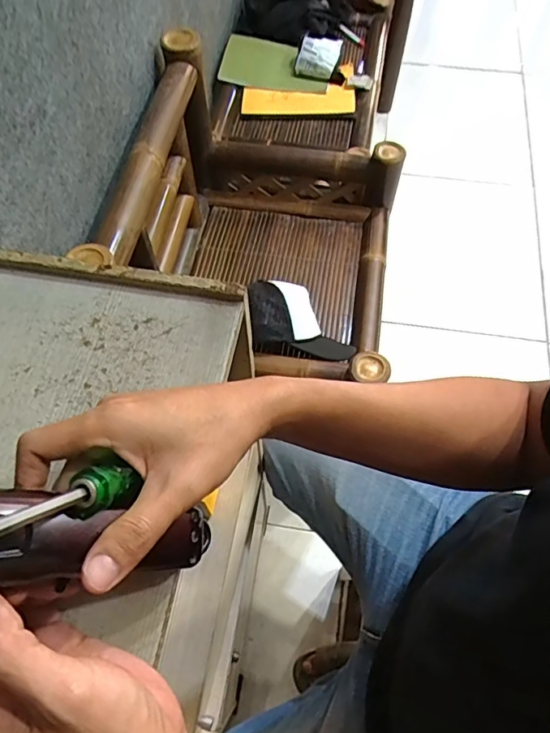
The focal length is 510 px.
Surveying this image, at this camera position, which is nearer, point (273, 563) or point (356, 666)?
point (356, 666)

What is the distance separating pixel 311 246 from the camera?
1.20 meters

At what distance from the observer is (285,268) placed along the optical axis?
118.7 cm

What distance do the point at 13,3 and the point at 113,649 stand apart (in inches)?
27.16

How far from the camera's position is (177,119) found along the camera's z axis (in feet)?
3.15

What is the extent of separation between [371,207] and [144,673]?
1133 millimetres

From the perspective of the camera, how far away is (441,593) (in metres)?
0.42

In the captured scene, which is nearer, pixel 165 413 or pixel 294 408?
pixel 165 413

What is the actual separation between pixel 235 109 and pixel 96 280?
1.12m

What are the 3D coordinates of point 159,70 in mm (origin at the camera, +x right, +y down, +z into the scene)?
(-223, -571, 988)

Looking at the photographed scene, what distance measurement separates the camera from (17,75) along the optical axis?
0.61m

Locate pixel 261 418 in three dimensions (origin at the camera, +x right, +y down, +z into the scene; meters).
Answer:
(-0.008, 0.032, 0.316)

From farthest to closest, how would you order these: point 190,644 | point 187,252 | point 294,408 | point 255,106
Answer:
point 255,106 → point 187,252 → point 190,644 → point 294,408

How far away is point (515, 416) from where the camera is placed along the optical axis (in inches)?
16.10

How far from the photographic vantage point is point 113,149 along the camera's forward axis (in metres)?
0.88

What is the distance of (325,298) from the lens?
1114 millimetres

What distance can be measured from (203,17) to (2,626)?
1372 millimetres

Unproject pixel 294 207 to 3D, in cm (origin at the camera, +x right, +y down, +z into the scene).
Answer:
(4.6, -38.4, 123.1)

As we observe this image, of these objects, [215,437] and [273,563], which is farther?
[273,563]

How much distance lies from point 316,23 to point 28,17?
1000mm

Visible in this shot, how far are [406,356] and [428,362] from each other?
0.07 meters

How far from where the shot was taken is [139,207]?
2.729ft

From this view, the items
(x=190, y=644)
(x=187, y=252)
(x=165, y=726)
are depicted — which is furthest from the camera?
(x=187, y=252)
